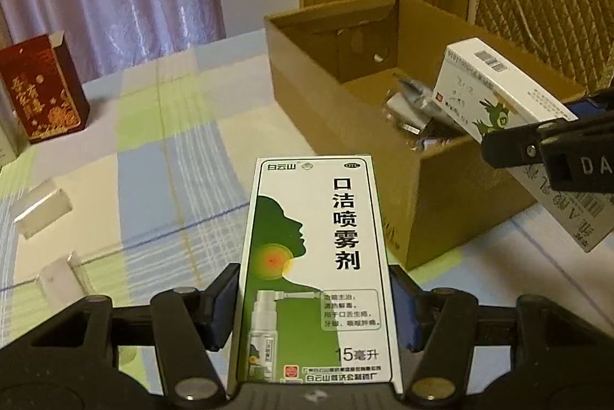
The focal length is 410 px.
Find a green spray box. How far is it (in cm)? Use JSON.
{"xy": [316, 319], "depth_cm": 12.5}
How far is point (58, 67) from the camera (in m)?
0.477
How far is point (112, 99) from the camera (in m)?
0.616
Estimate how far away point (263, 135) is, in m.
0.512
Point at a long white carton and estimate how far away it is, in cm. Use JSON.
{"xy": [481, 88], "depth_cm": 18.8}
